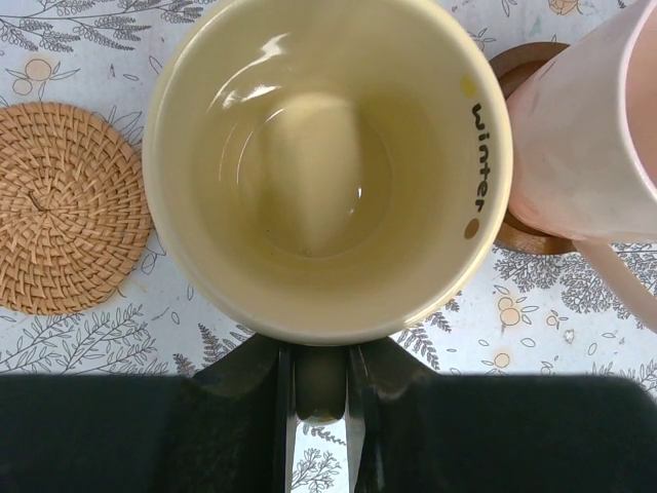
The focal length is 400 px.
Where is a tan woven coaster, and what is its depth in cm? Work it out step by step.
Location: (74, 211)
Endpoints: (75, 108), (75, 310)
Size in pixels = 310 - 108 = 202 px
Actual size ≈ 9.5 cm
Depth = focal length × actual size / size in pixels = 400 × 9.5 / 202 = 18.8 cm
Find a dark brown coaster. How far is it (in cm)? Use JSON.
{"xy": [518, 62], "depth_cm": 20.1}
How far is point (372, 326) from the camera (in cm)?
8.9
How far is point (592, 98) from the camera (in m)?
0.125
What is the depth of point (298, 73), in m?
0.109
